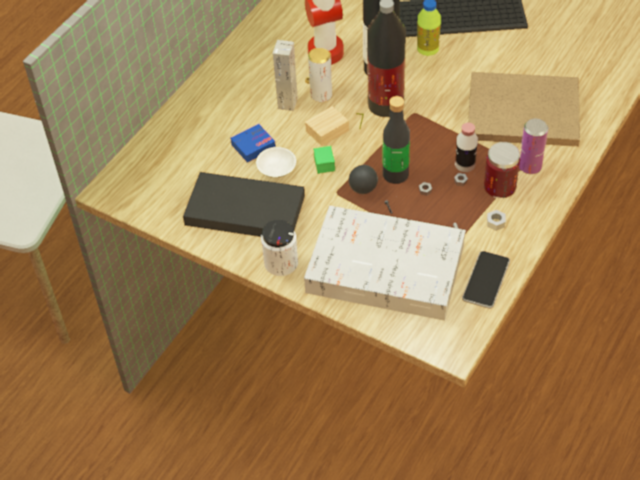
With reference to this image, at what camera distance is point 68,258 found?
3685mm

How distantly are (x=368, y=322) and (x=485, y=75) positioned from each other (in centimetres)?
76.5

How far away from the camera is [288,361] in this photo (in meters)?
3.417

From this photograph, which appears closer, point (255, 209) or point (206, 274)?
point (255, 209)

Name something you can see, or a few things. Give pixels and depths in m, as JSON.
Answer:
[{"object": "box", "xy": [522, 102], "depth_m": 2.843}]

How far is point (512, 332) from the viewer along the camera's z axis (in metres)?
3.450

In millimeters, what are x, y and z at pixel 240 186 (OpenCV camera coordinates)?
(-178, -120, 2698)

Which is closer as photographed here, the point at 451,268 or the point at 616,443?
the point at 451,268

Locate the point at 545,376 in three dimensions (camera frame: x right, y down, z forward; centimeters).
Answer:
(62.9, 38.1, 335.2)

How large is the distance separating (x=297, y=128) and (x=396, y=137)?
0.326 m

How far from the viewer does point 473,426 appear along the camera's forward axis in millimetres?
3261

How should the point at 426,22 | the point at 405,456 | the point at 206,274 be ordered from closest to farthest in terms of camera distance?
1. the point at 426,22
2. the point at 405,456
3. the point at 206,274

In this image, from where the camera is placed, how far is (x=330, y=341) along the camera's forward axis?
135.99 inches

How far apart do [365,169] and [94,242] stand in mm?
697

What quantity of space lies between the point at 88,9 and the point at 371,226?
29.52 inches

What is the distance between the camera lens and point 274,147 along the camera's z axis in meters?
2.808

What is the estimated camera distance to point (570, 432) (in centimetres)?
323.8

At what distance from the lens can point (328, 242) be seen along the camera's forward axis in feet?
8.400
